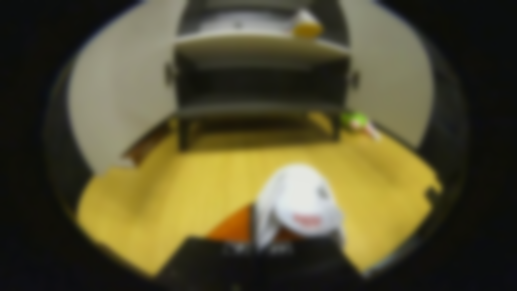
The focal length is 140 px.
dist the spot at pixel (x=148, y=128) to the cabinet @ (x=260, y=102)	8.8 in
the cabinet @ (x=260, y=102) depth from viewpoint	11.5 in
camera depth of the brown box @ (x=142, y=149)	10.3 in
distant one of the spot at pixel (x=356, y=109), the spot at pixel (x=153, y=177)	the spot at pixel (x=356, y=109)
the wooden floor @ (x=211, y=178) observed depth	9.5 in
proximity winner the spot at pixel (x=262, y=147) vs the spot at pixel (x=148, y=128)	the spot at pixel (x=148, y=128)
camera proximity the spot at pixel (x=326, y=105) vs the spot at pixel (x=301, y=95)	the spot at pixel (x=326, y=105)
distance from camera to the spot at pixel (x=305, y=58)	13.0 in
